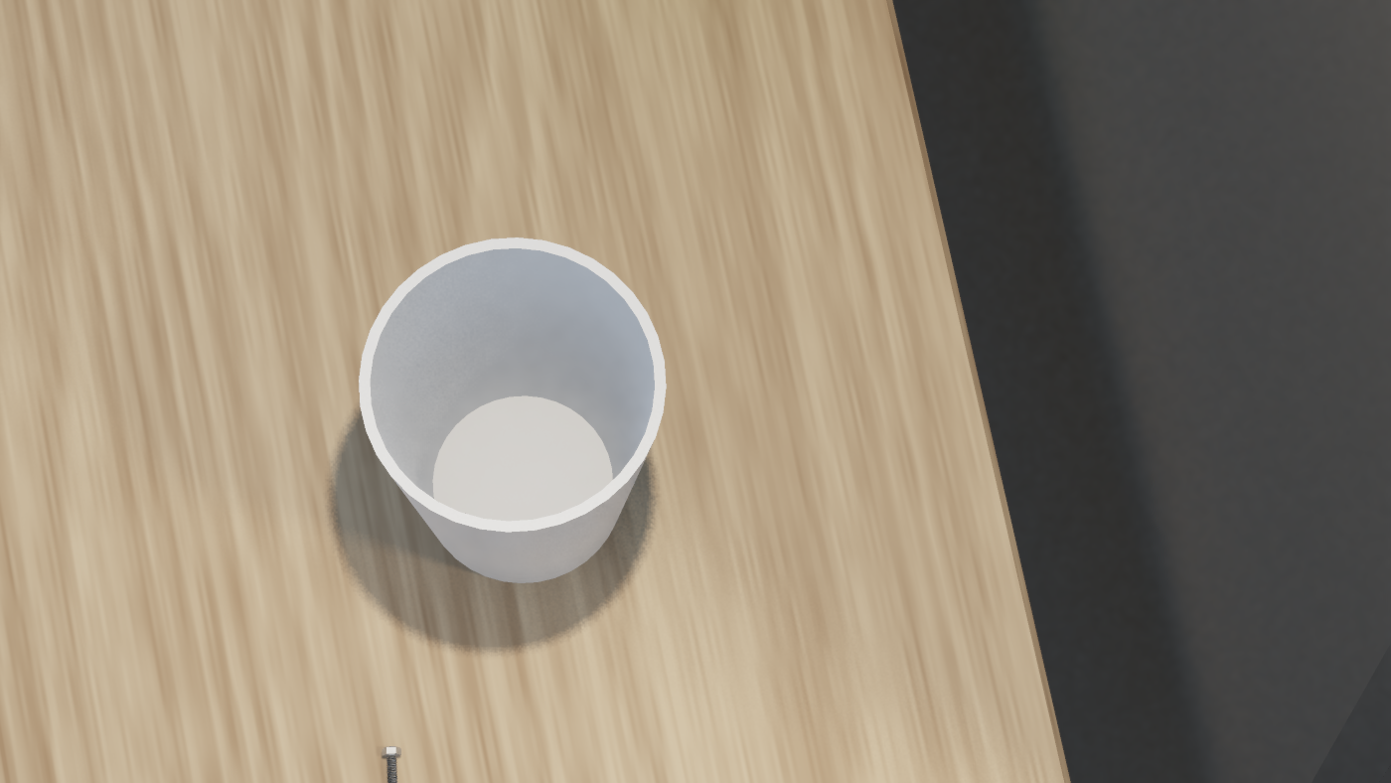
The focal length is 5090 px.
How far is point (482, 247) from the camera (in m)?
1.371
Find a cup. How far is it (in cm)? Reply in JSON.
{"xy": [514, 402], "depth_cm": 146.1}
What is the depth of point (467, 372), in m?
1.435
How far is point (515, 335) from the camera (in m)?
1.423
